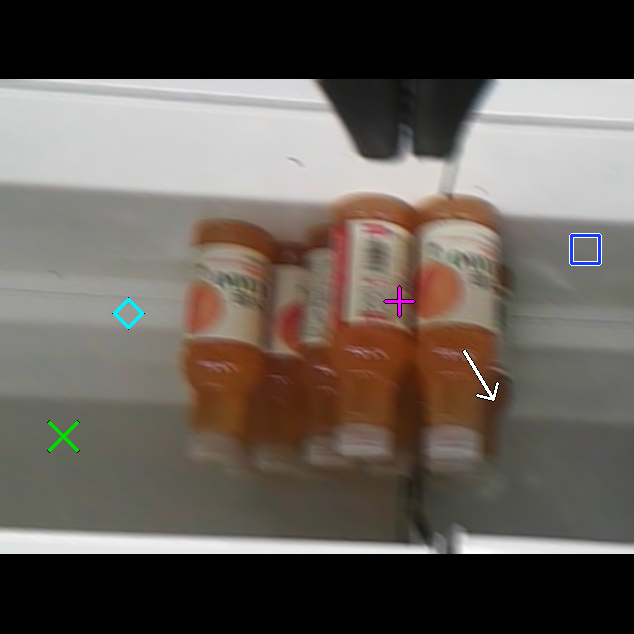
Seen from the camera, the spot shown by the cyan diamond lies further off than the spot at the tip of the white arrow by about 0.155 m.
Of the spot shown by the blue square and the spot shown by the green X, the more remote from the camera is the spot shown by the green X.
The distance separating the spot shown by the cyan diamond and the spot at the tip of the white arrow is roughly 0.381 m.
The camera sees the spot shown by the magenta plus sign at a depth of 0.644 m.
